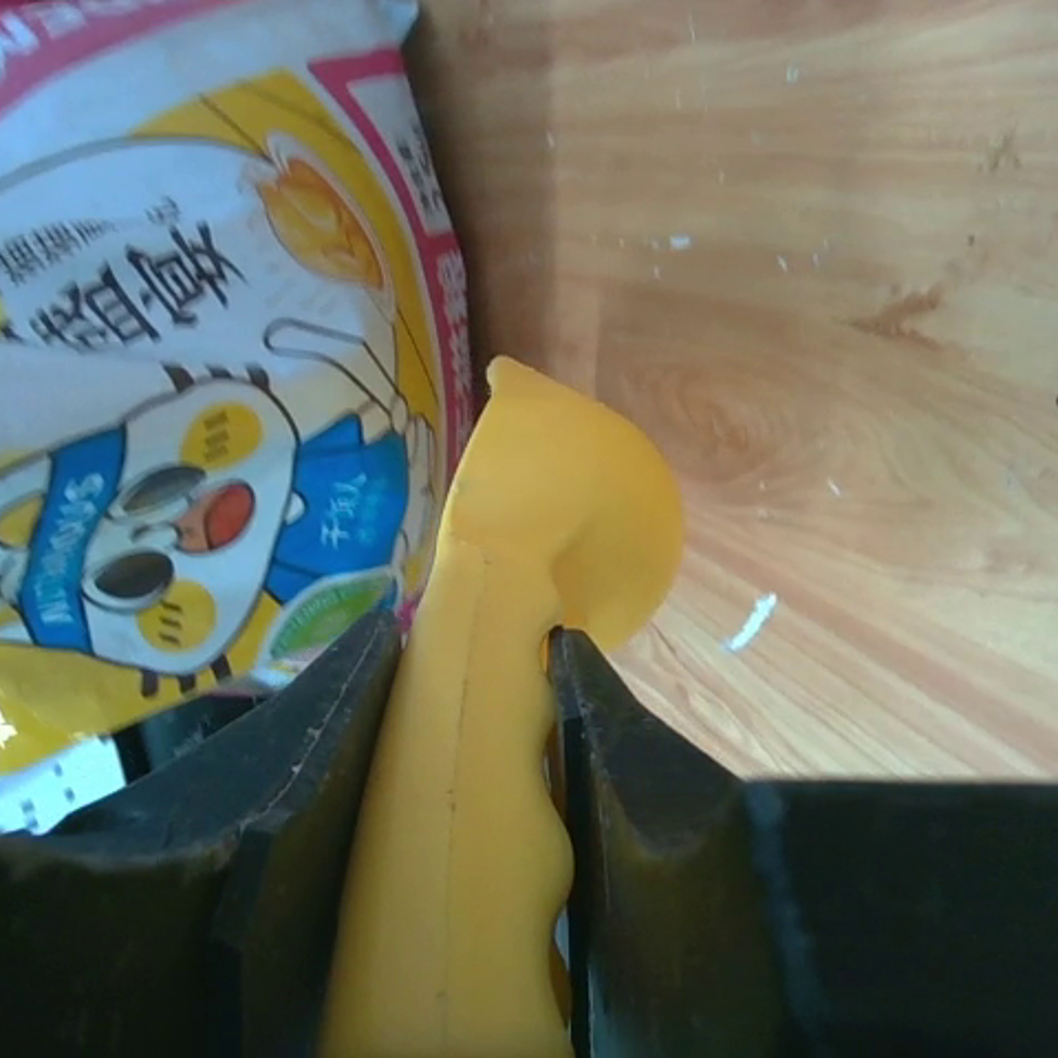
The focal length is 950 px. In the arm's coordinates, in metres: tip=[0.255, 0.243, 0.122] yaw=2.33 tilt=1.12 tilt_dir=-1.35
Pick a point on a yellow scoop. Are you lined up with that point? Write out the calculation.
Yellow scoop: at (565, 523)
Where the gripper would land, going straight down: (941, 505)
Gap right in the image ~ -0.018 m
Gap up in the image ~ 0.007 m
Image right, in the arm's axes = (cos(yaw), sin(yaw)) = (cos(2.33), sin(2.33)) = (-0.688, 0.725)
Image up, in the arm's axes = (-sin(yaw), cos(yaw)) = (-0.725, -0.688)
Move = gap right * image right + gap up * image up = -0.018 * (-0.688, 0.725) + 0.007 * (-0.725, -0.688) = (0.007, -0.018) m
New position = tip + move = (0.255, 0.243) + (0.007, -0.018) = (0.262, 0.225) m
Distance to move = sqrt(0.007**2 + (-0.018)**2) = 0.019 m
Lined up (within 0.02 m)? 0.019 < 0.02, so yes
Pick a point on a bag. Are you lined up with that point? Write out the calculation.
Bag: at (25, 439)
Where the gripper would land, going straight down: (941, 505)
Gap right in the image ~ -0.106 m
Gap up in the image ~ 0.013 m
Image right, in the arm's axes = (cos(yaw), sin(yaw)) = (cos(2.33), sin(2.33)) = (-0.688, 0.725)
Image up, in the arm's axes = (-sin(yaw), cos(yaw)) = (-0.725, -0.688)
Move = gap right * image right + gap up * image up = -0.106 * (-0.688, 0.725) + 0.013 * (-0.725, -0.688) = (0.064, -0.086) m
New position = tip + move = (0.255, 0.243) + (0.064, -0.086) = (0.319, 0.157) m
Distance to move = sqrt(0.064**2 + (-0.086)**2) = 0.107 m
Lined up (within 0.02 m)? 0.107 >= 0.02, so no
